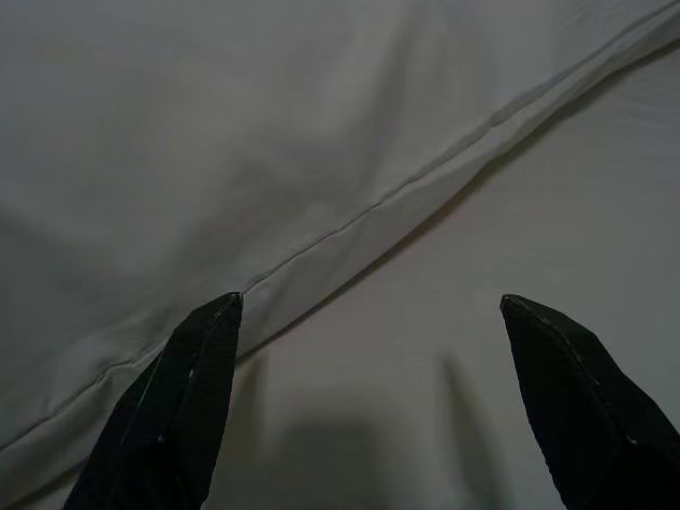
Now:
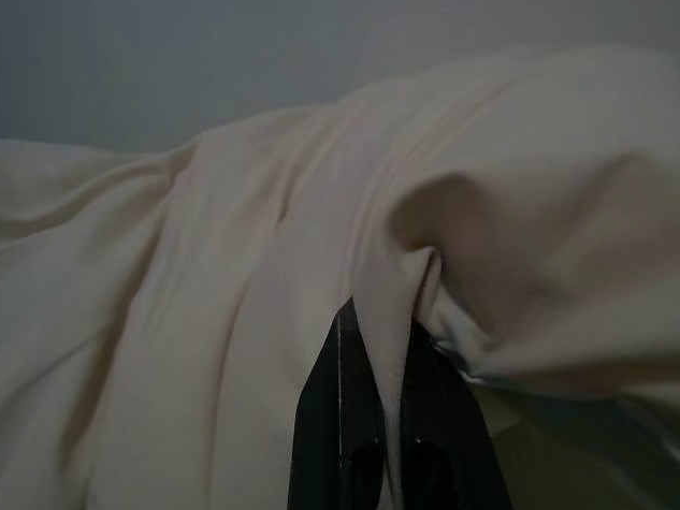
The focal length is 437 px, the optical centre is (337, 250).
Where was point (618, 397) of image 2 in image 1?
on the gripper
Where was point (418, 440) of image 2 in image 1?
on the gripper
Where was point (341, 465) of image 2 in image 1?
on the gripper
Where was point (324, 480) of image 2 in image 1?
on the gripper
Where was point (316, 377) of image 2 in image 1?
on the gripper
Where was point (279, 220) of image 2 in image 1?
out of view
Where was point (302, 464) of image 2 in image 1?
on the gripper
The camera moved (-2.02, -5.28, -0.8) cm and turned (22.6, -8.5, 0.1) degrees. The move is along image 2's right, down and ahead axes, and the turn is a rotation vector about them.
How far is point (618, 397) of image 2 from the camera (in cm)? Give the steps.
Same point in image 1: it moves with the camera, so can't triangulate
Depth by eye ≈ 6.7 cm
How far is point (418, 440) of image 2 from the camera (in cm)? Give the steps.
Same point in image 1: it moves with the camera, so can't triangulate
Depth by eye ≈ 6.5 cm
